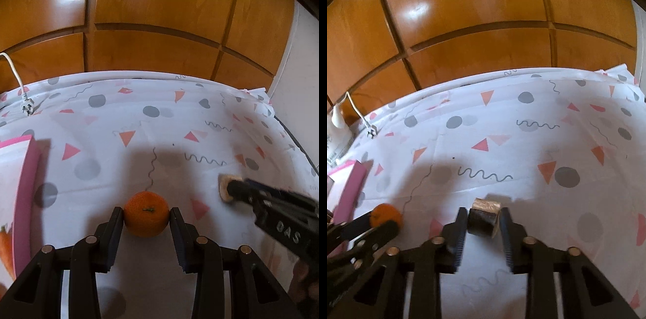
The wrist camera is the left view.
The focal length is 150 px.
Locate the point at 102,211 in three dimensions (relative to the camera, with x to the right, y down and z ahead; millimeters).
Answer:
(-54, 49, 129)

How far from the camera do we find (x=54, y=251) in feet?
0.178

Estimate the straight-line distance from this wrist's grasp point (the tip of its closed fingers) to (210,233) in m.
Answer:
0.075

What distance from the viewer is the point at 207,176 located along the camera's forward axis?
7.56 inches

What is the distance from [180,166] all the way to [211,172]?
0.046 m

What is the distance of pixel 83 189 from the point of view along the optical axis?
5.49 inches

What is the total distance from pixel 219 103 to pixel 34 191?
407 mm

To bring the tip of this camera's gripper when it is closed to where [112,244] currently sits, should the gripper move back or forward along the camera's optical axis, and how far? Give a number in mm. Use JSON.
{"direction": "back", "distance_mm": 52}

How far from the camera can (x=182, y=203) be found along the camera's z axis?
0.156m

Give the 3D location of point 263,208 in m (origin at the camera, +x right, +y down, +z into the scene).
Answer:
(0.077, 0.033, 0.085)

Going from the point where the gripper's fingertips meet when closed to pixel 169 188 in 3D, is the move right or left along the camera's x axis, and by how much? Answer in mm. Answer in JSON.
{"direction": "right", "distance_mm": 23}

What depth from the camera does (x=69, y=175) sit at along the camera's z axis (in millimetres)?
145

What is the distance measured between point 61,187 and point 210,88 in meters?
0.483

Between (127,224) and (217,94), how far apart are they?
0.361m

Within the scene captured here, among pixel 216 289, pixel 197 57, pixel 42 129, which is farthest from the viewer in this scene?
pixel 197 57

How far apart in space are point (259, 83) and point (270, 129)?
288mm

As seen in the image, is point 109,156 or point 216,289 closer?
point 216,289

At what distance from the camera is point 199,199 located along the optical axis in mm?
164

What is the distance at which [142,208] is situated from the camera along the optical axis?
0.107 m

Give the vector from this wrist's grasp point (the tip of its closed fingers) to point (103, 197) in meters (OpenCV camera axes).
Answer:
(-0.043, -0.006, 0.013)

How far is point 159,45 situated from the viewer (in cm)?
31.9

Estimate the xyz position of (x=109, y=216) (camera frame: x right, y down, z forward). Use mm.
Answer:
(-46, 53, 128)

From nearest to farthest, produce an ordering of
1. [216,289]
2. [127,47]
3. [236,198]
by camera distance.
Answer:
[216,289]
[236,198]
[127,47]

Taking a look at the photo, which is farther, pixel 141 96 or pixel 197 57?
pixel 197 57

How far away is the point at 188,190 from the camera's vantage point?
17.0 cm

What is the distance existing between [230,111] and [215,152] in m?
0.199

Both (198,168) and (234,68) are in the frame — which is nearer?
(198,168)
